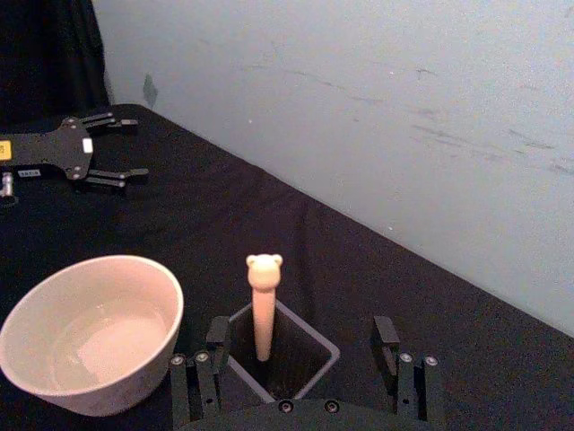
- the point at 413,347 depth: 35.3 centimeters
- the point at 275,324 depth: 23.6 centimeters
- the point at 225,31 depth: 56.6 centimeters
